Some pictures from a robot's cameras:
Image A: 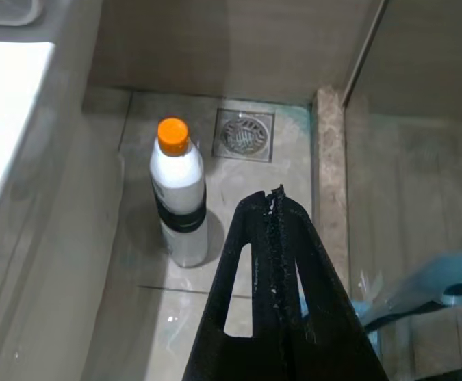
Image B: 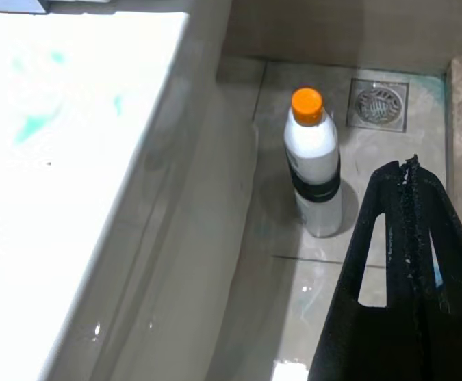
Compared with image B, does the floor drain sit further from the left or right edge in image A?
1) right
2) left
1
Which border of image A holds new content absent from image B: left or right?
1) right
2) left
1
